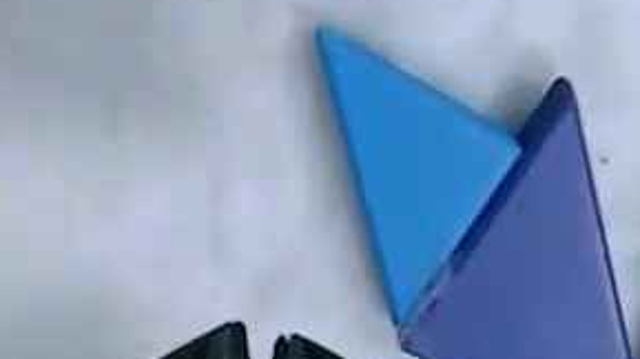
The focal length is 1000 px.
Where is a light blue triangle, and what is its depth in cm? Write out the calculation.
Position in the image: (421, 169)
Opposite edges: (354, 179), (512, 135)
Apparent size = √((512 - 354)² + (179 - 135)²) = 164 px
True size ≈ 2.3 cm
Distance from the camera = focal length × true size / apparent size = 1000 × 2.3 / 164 = 14.0 cm
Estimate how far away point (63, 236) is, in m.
0.158
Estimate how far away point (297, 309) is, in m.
0.161
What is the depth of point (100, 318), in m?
0.163
